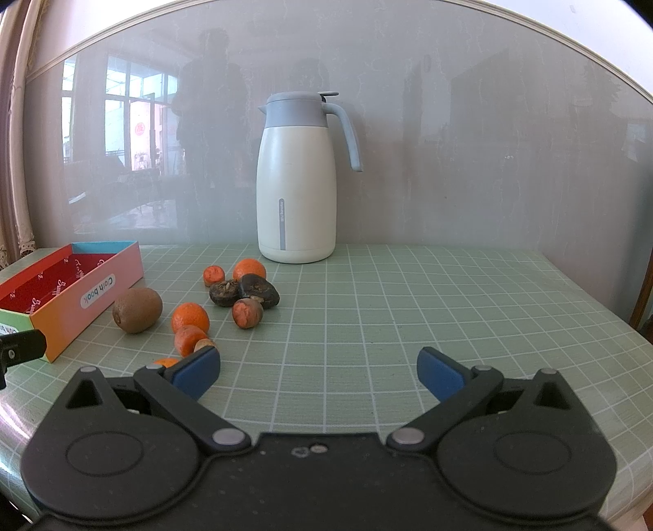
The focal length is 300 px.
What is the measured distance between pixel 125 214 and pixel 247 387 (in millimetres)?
572

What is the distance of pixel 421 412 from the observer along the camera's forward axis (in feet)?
0.659

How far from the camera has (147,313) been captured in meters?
0.282

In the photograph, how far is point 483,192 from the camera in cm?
52.6

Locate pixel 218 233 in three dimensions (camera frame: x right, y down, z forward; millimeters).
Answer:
(-202, -89, 592)

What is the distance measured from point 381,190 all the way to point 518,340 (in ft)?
1.206

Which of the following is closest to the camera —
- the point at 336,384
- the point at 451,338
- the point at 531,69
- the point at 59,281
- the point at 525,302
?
the point at 336,384

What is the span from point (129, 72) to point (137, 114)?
114 millimetres

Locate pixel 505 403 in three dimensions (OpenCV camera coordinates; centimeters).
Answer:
(5.6, 3.8, 7.3)

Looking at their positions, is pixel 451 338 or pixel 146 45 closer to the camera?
pixel 451 338

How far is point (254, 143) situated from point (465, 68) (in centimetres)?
44.2

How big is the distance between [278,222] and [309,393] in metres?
0.281

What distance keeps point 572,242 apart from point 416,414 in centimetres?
66.8

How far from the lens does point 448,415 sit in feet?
0.203

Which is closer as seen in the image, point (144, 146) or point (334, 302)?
point (334, 302)

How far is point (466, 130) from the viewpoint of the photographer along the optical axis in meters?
0.484

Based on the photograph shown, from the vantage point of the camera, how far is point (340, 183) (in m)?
0.542

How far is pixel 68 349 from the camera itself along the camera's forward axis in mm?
245

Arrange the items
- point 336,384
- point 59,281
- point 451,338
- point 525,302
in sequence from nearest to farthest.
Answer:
point 336,384
point 451,338
point 525,302
point 59,281

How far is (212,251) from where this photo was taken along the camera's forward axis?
1.734ft

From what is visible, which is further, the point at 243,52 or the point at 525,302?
the point at 243,52

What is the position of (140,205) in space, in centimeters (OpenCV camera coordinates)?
(-39.3, -15.9, 57.7)

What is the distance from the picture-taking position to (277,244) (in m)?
0.456
